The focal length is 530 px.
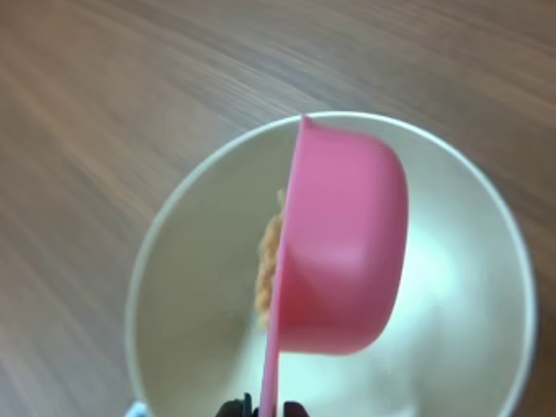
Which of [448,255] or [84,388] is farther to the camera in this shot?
[84,388]

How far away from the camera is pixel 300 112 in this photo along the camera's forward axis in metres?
0.373

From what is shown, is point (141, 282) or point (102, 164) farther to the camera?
point (102, 164)

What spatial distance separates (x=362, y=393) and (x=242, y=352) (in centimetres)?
6.6

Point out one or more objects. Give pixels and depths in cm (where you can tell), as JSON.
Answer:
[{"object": "pink scoop", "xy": [344, 234]}, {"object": "white bowl", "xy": [476, 251], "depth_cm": 22.3}]

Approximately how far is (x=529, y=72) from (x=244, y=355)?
0.234 metres

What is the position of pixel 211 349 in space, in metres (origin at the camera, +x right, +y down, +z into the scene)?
(-0.034, 0.072, 0.268)

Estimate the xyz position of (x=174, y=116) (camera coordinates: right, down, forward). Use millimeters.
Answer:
(-81, -71, 416)

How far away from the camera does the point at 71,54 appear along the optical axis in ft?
1.624

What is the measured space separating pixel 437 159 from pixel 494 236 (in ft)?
0.126

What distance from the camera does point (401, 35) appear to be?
0.364 m

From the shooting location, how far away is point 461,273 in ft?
0.806

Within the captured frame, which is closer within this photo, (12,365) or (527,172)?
(527,172)

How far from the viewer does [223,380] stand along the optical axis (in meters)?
0.263

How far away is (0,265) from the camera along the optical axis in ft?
1.409

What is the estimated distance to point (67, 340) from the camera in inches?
14.77

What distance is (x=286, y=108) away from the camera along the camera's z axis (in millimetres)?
378

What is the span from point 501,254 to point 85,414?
0.287 meters
